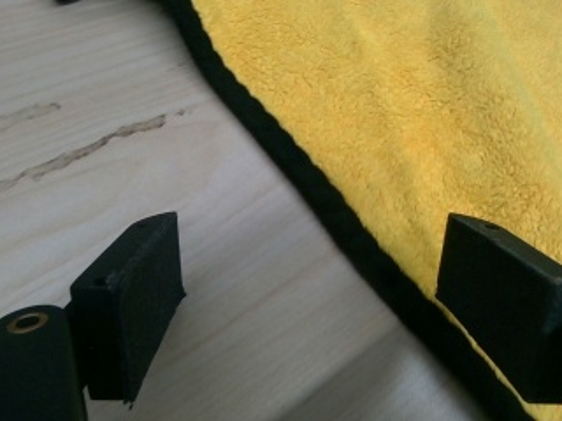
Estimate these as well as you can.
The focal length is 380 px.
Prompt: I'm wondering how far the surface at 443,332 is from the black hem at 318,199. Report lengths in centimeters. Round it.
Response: Straight line: 6 centimetres.

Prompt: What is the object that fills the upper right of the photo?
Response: A fuzzy yellow cloth

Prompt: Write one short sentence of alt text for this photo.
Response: A yellow cloth with a black edge lies on a pale wood-grain surface between two black gripper fingers.

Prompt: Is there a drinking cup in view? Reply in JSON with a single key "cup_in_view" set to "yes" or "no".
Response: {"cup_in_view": "no"}

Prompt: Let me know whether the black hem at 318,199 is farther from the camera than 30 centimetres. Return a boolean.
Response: false

